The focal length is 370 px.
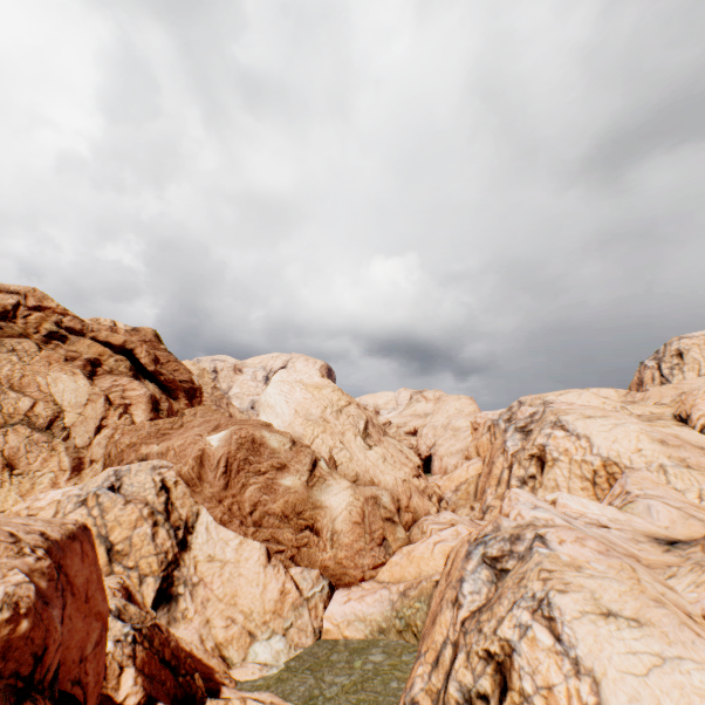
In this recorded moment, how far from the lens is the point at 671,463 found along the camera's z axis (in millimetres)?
28580

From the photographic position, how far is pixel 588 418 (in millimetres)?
34484

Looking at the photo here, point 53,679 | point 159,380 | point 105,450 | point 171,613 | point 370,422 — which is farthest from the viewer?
point 159,380

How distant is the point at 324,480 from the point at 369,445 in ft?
28.8

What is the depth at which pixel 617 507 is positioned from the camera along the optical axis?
24684 mm

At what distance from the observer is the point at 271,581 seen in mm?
24224

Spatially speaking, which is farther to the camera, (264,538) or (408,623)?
(264,538)

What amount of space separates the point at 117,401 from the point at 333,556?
83.3ft

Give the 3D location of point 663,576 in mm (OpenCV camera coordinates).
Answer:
(12590, 9144, 15034)

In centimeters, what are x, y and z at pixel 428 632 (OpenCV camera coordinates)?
(341, 1277, 1671)

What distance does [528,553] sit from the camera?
49.2ft

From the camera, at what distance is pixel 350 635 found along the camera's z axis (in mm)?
23059

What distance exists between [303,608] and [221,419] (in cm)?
1600

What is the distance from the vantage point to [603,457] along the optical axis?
3059 cm

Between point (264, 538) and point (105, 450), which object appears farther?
point (105, 450)

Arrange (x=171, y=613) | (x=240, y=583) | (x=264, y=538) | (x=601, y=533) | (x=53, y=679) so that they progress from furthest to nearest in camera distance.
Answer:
(x=264, y=538)
(x=240, y=583)
(x=171, y=613)
(x=601, y=533)
(x=53, y=679)

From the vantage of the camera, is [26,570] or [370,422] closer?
[26,570]

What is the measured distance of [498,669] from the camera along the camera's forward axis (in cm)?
1239

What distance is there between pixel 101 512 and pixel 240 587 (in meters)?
9.93

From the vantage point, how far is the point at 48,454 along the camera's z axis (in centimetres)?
2881

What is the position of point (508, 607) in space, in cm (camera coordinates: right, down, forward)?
(558, 915, 1322)

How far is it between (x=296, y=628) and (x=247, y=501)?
8.55m

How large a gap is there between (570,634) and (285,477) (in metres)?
21.2
